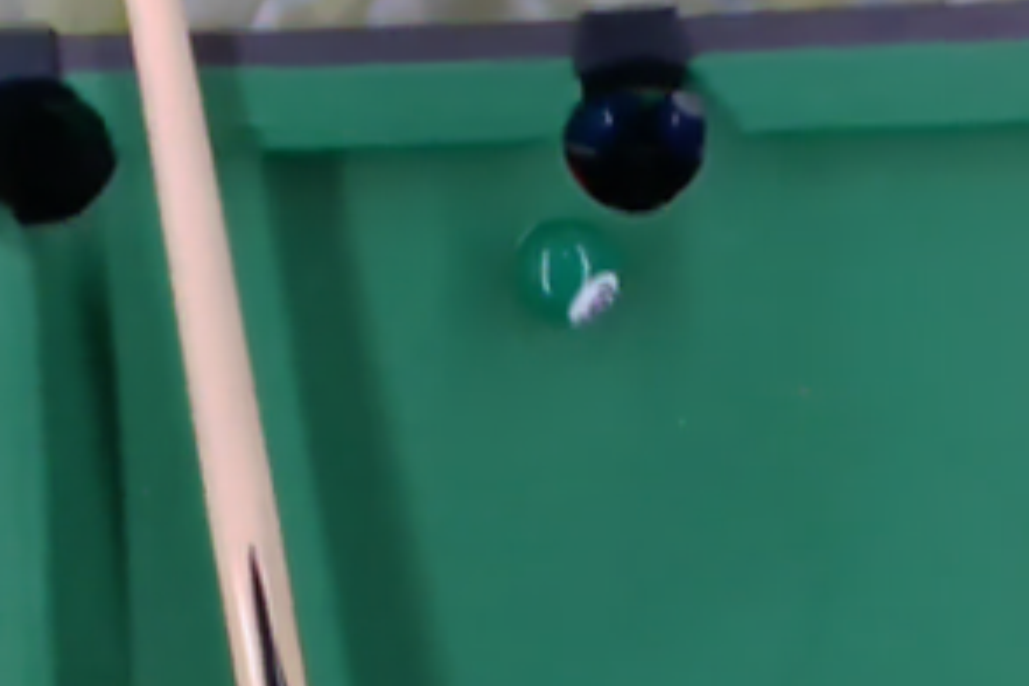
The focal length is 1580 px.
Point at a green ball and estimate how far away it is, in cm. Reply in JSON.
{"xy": [572, 271], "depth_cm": 37.0}
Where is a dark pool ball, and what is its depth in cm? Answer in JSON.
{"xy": [631, 127], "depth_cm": 41.3}
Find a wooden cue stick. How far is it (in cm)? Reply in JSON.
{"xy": [204, 292], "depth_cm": 36.4}
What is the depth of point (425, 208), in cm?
39.0
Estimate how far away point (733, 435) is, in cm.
39.4
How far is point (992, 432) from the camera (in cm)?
39.3
